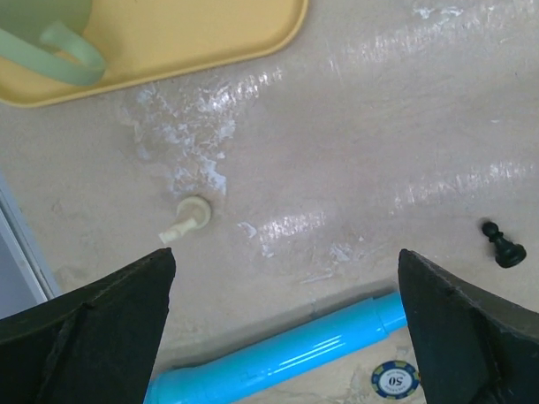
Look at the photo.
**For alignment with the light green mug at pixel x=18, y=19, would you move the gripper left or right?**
left

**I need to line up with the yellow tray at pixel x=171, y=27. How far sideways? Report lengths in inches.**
left: 3.0 inches

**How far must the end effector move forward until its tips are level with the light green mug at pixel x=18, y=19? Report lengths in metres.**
0.111 metres

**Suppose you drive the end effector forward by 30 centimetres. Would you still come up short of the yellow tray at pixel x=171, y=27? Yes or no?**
no

